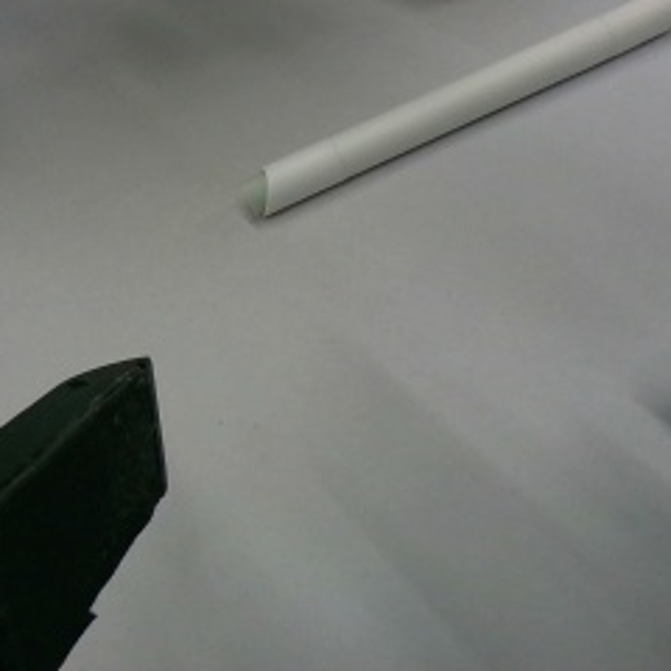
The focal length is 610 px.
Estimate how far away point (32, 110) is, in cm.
21.5
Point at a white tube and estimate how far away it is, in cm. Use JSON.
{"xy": [465, 104], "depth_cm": 17.5}
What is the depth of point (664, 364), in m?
0.14
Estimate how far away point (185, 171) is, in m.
0.19
